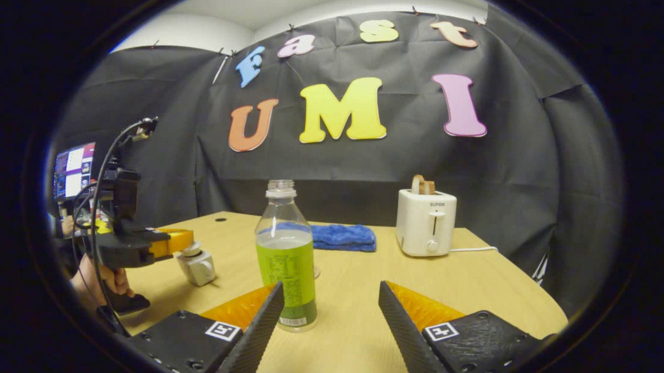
Along the viewing direction, how far away is the uncapped bottle at pixel (287, 261)?
[A] 9.7 cm
[B] 5.6 cm
[C] 3.3 cm
[D] 16.6 cm
Answer: [D] 16.6 cm
Along the viewing direction, how far away is the small white teapot at pixel (200, 271)?
[A] 46.3 cm
[B] 85.2 cm
[C] 13.6 cm
[D] 25.1 cm
Answer: [D] 25.1 cm
Along the viewing direction, how far away is the spot at (341, 291)?
[A] 28.6 cm
[B] 15.8 cm
[C] 8.7 cm
[D] 4.8 cm
Answer: [A] 28.6 cm
Along the viewing direction, how far away is the spot at (327, 295)?
[A] 18.9 cm
[B] 27.4 cm
Answer: [B] 27.4 cm
Along the viewing direction, how far away is the spot at (370, 217)?
[A] 146.9 cm
[B] 101.5 cm
[C] 70.1 cm
Answer: [C] 70.1 cm
